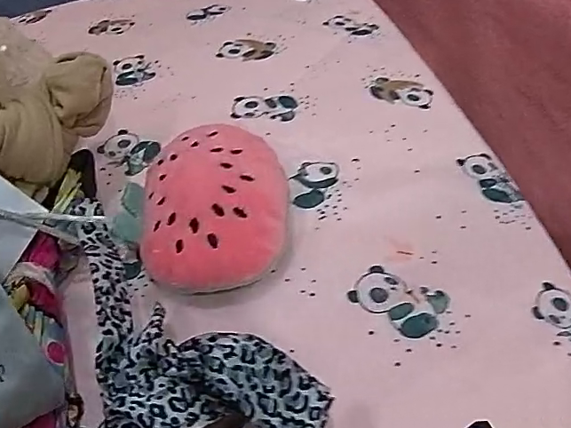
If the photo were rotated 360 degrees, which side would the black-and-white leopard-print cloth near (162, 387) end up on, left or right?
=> left
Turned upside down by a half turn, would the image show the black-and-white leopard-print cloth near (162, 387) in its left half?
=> no
